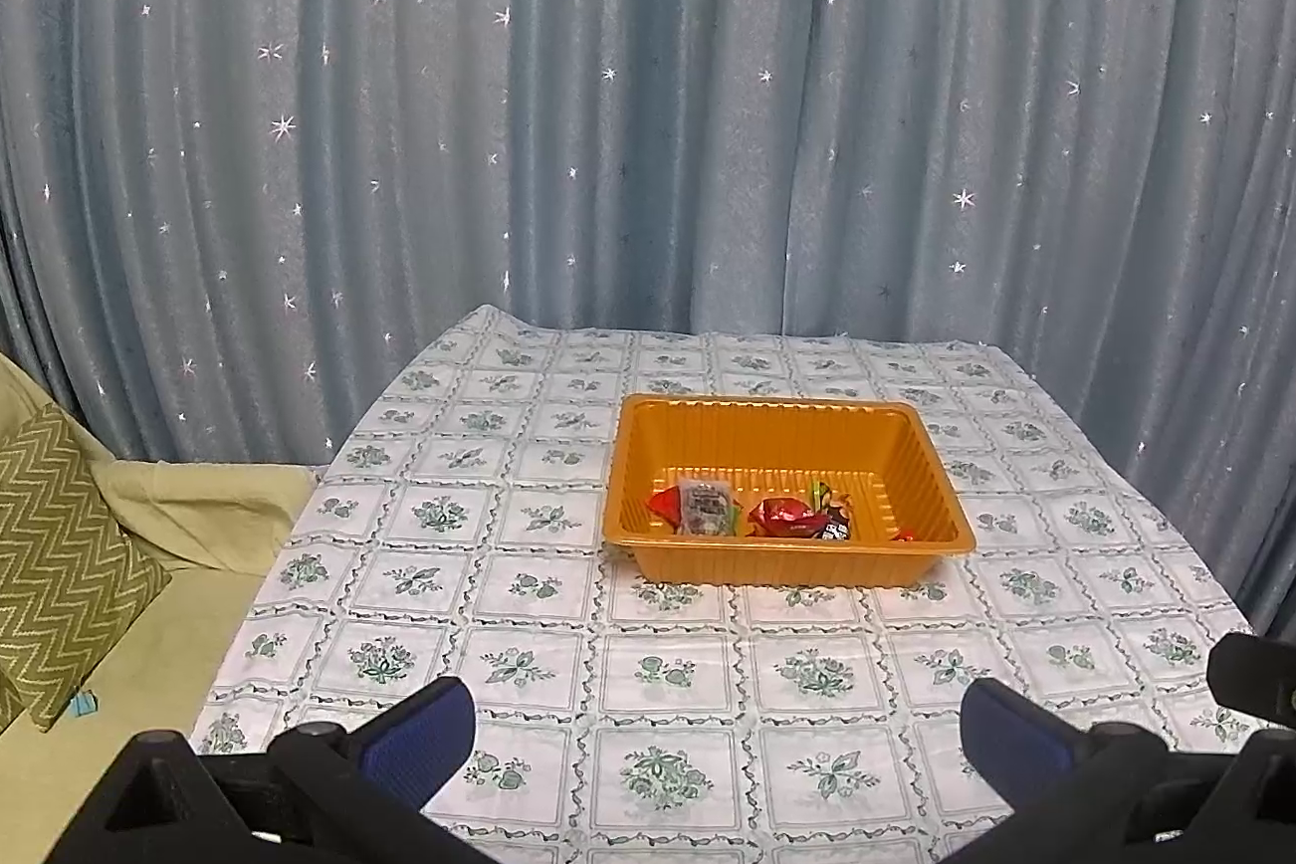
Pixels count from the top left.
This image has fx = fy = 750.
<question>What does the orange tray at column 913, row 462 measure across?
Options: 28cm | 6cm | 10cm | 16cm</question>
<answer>28cm</answer>
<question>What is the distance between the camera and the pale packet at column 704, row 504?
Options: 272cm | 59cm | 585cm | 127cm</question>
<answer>59cm</answer>
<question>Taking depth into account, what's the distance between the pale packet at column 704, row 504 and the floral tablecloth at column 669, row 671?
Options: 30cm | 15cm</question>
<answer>15cm</answer>
